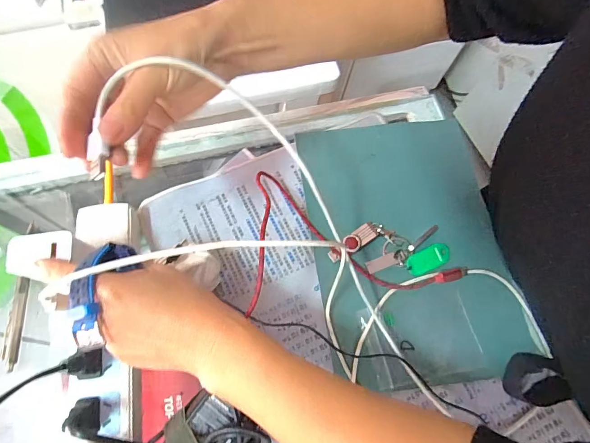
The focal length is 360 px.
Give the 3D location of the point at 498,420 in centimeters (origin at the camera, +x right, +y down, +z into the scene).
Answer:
(17.5, 17.3, 32.8)

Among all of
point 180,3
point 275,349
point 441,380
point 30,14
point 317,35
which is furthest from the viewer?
point 30,14

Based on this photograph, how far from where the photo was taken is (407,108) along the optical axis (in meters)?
0.442

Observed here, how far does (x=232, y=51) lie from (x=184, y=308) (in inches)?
6.86

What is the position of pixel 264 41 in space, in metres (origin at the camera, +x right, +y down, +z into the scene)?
(-0.022, -0.123, 0.248)

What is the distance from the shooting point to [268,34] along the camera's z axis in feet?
0.814

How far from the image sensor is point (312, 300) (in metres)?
0.348

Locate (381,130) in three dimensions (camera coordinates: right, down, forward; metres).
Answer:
(0.094, -0.101, 0.415)

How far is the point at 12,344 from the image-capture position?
11.99 inches

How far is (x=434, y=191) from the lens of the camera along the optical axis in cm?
40.1

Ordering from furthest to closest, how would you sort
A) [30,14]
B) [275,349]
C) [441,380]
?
[30,14] > [441,380] > [275,349]

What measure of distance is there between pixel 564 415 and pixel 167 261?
371 millimetres

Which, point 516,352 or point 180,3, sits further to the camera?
point 180,3

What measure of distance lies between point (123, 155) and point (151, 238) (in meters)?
0.159

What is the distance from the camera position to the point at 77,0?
80.3 centimetres

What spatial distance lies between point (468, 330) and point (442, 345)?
0.098 ft

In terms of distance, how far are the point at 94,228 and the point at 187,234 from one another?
87 mm

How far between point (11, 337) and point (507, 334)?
463 mm

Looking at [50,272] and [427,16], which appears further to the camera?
[427,16]

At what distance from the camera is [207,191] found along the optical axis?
373 mm

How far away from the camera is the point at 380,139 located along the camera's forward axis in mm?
409

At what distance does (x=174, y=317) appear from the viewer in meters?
0.228

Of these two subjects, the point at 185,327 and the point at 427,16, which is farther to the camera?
the point at 427,16
